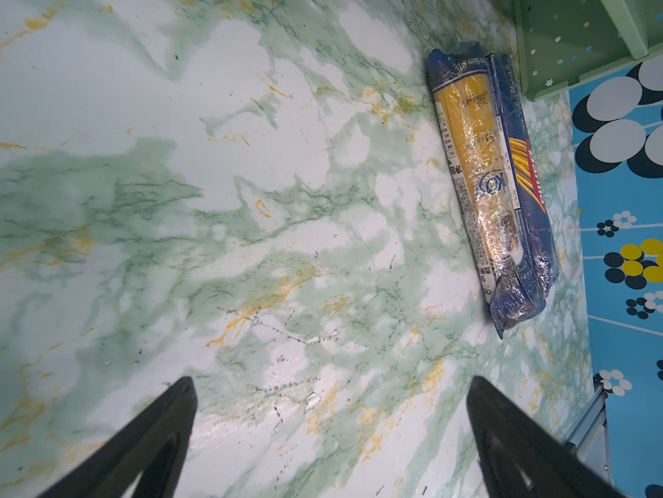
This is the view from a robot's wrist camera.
How far back from the lens is the spot at pixel 554,346?
Answer:
17.3 inches.
Which has the larger distance to the camera, the spot at pixel 610,242 or the spot at pixel 73,187?
Answer:
The spot at pixel 610,242.
Roughly how far is the spot at pixel 610,242 from the spot at pixel 480,362 in the actual scene?
Answer:
19.1 inches.
Which of the spot at pixel 79,404 or the spot at pixel 232,441 is the shorter distance from the camera?
Answer:
The spot at pixel 79,404.
Find out if the spot at pixel 450,256 is farther than 8 inches from the camera
Answer:
Yes.
I'd like the distance from the camera to the spot at pixel 480,362.
Answer:
12.2 inches.
